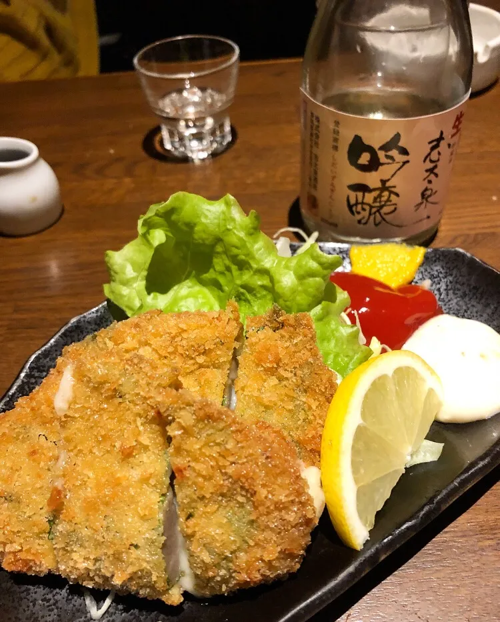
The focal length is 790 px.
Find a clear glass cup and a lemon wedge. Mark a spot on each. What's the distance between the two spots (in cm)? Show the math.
Clear glass cup: pixel (191, 92), depth ~ 43.1 cm
Lemon wedge: pixel (375, 436), depth ~ 23.7 cm
Difference across the image ~ 17.2 cm
Depth difference = 43.1 - 23.7 = 19.4 cm
Total distance = sqrt(difference across the image**2 + depth difference**2) = sqrt(17.2**2 + 19.4**2) = 25.9 cm
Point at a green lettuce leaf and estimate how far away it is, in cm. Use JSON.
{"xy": [228, 270], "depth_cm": 30.2}
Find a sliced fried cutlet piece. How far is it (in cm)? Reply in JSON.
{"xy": [114, 471], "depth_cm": 22.8}
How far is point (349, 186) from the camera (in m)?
0.31
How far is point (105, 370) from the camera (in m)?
0.24
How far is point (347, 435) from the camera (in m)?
0.23
